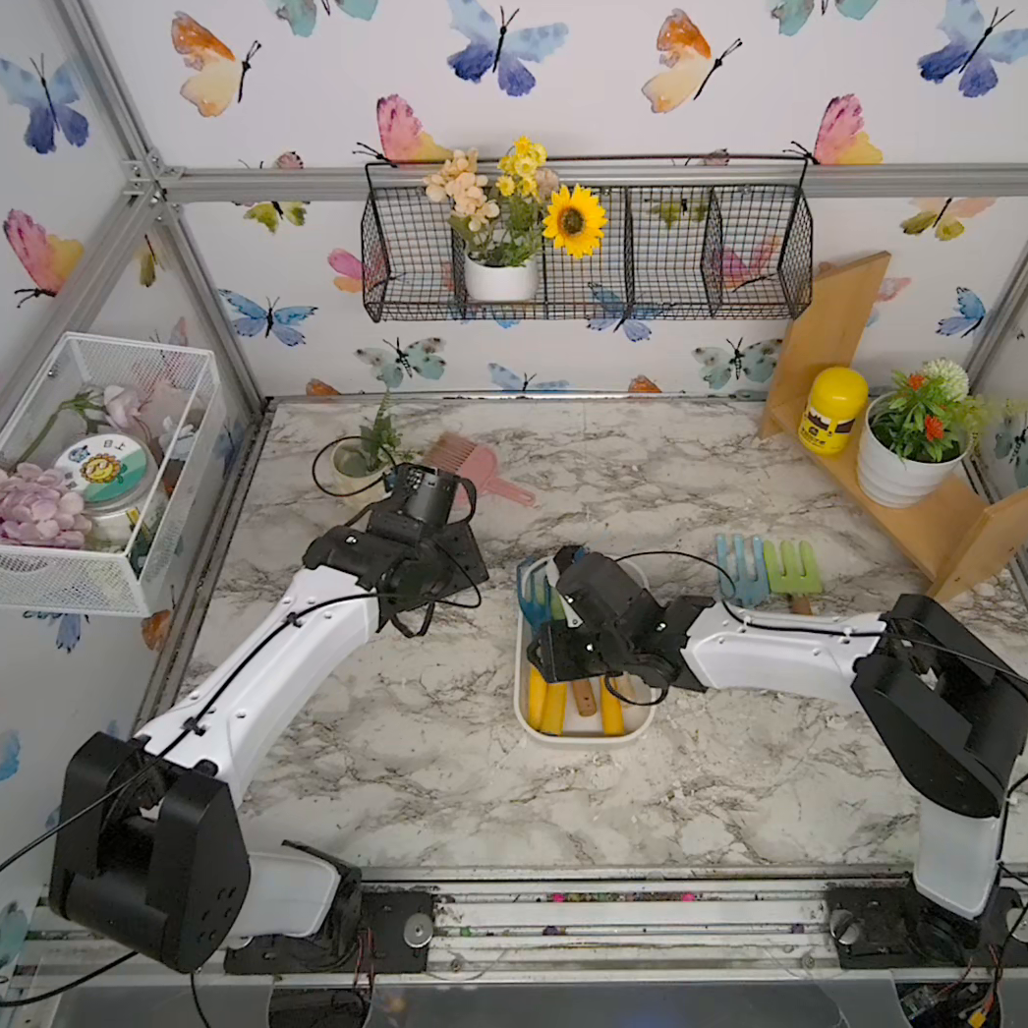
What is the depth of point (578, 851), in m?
0.806
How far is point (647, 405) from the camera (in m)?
1.239
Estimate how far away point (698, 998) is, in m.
0.735
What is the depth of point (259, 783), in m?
0.847
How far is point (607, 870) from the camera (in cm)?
80.9
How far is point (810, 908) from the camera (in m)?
0.769
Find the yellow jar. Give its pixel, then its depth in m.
(838, 393), 0.995 m
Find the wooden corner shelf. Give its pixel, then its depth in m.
(945, 542), 0.956 m
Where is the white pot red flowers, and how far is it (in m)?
(916, 430), 0.885 m
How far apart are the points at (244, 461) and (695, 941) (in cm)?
94.9
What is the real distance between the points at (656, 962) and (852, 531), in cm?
61.6
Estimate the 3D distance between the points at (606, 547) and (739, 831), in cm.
40.0
